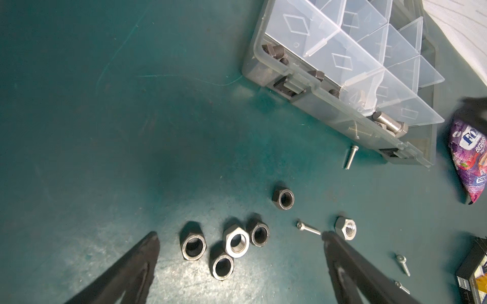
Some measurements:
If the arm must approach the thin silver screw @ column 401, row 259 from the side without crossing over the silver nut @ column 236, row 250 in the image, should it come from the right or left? right
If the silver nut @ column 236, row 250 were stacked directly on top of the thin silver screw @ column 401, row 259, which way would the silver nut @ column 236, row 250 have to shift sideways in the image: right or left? right
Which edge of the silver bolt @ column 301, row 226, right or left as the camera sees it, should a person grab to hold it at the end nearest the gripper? left
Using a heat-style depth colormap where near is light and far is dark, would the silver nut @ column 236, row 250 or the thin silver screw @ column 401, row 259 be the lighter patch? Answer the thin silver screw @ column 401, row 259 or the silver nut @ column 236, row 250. the silver nut
